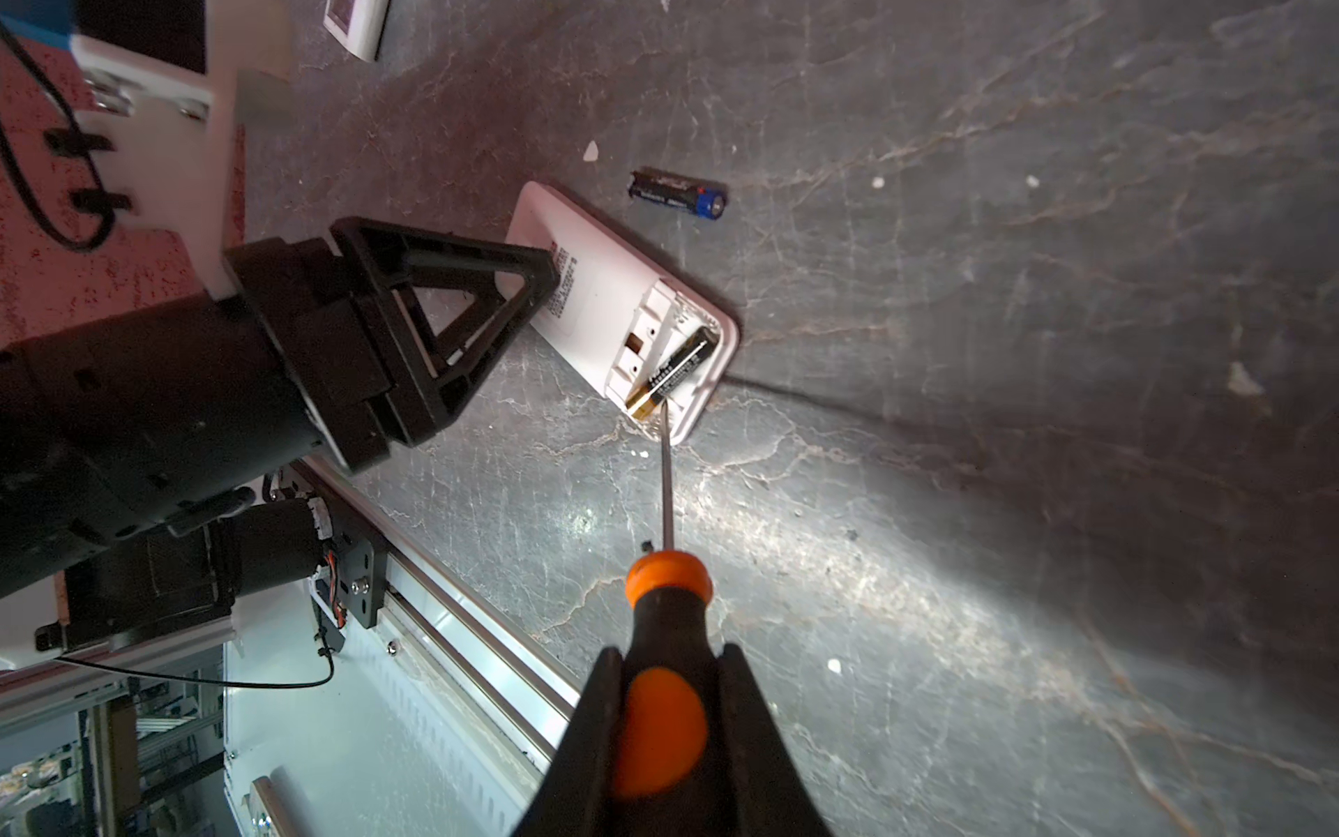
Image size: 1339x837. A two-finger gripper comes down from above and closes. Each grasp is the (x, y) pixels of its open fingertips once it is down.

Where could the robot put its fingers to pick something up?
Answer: [[605, 176], [776, 223]]

